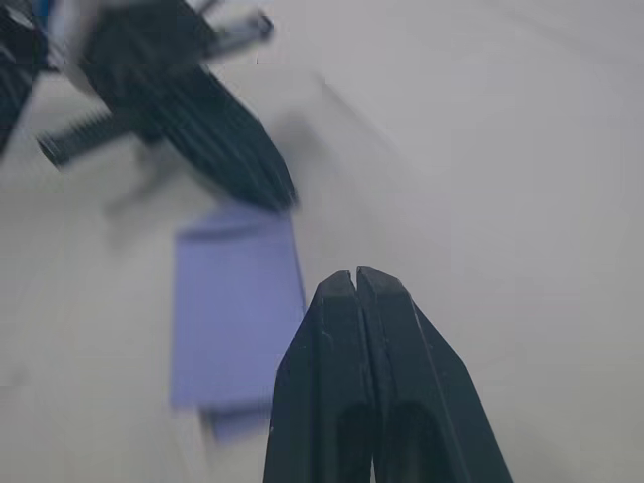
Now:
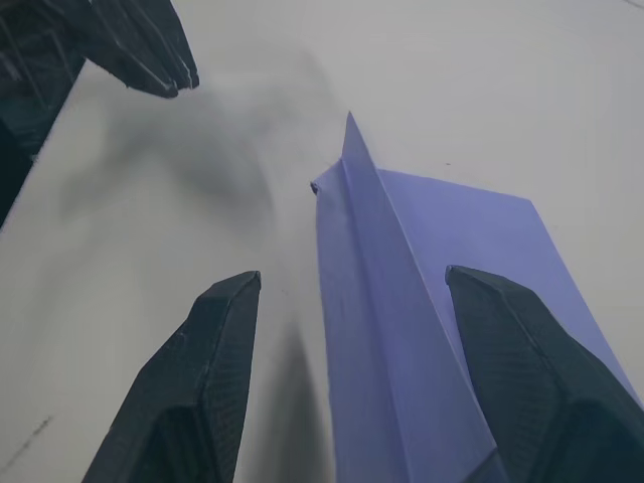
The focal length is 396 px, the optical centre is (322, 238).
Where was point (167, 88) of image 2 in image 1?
moved
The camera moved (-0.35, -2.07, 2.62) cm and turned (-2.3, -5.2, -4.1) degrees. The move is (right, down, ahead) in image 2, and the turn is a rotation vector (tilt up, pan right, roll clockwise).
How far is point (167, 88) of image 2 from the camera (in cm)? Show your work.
Same point in image 1: it moved, so can't triangulate
Depth ≈ 10.9 cm
